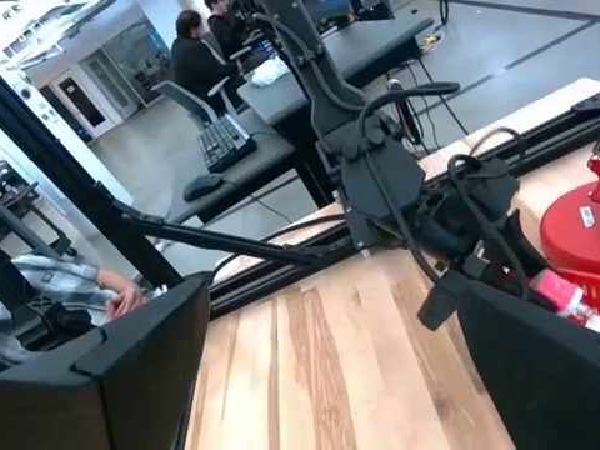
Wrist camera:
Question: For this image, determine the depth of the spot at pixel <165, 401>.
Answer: roughly 8.0 cm

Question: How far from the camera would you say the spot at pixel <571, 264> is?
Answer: roughly 43.0 cm

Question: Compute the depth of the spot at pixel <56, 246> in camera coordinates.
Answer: roughly 381.7 cm

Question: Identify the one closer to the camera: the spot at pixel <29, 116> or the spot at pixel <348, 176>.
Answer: the spot at pixel <348, 176>

